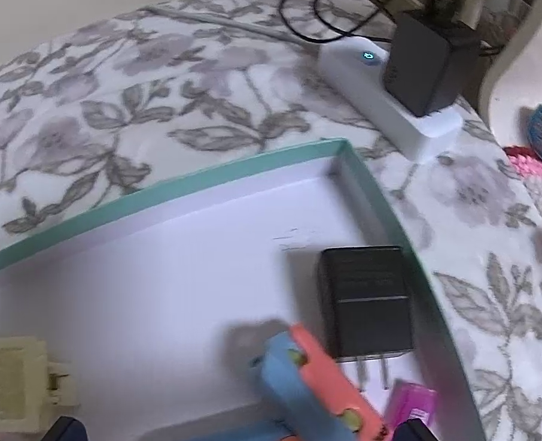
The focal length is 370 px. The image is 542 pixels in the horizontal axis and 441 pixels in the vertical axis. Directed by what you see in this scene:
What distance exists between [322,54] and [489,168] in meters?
0.151

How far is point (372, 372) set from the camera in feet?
0.553

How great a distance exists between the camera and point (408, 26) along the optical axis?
0.187 meters

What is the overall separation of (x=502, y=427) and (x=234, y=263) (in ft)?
0.591

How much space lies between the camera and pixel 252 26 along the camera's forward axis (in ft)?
1.063

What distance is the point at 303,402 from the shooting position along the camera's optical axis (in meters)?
0.131

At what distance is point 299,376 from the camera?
0.139m

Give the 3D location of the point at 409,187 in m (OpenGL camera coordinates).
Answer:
(0.090, 0.025, -0.231)

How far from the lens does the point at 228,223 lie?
21.1cm

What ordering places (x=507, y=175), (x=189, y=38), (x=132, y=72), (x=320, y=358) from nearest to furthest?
(x=320, y=358), (x=507, y=175), (x=132, y=72), (x=189, y=38)

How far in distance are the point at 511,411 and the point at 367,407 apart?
10.2 centimetres

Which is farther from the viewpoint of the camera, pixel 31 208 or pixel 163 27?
pixel 163 27

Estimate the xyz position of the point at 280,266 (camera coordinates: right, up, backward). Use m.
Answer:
(0.005, -0.025, -0.198)

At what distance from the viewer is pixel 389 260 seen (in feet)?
0.550

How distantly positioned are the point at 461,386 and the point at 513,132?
0.252 m

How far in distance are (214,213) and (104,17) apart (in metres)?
0.334

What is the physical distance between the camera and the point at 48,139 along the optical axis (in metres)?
0.258

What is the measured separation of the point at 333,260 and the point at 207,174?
0.269ft

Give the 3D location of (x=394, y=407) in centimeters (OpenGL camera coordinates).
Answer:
(6.3, -8.7, -15.5)

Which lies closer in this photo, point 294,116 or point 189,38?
point 294,116

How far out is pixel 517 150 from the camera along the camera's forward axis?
10.53 inches

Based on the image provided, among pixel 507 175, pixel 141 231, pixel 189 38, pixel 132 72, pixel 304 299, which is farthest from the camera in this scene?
pixel 189 38

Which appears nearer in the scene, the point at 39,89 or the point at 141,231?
the point at 141,231
